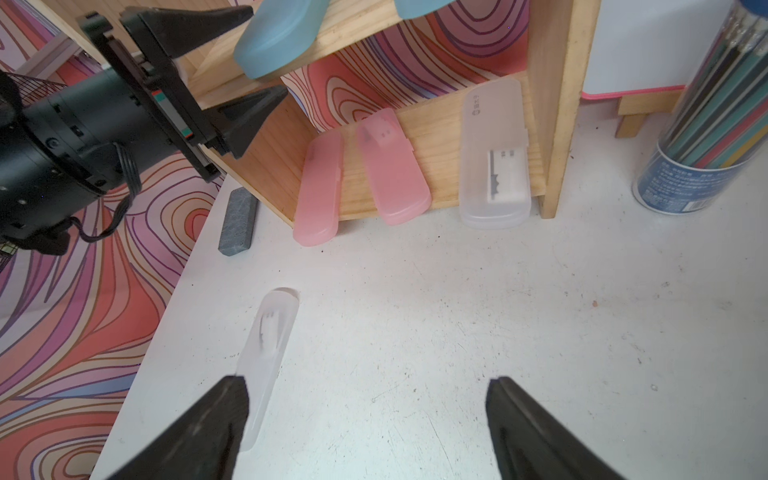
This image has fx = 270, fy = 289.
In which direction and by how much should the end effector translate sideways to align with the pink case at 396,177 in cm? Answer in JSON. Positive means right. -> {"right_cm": 3.3}
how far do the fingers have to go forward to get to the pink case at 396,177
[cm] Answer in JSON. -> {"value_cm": 32.1}
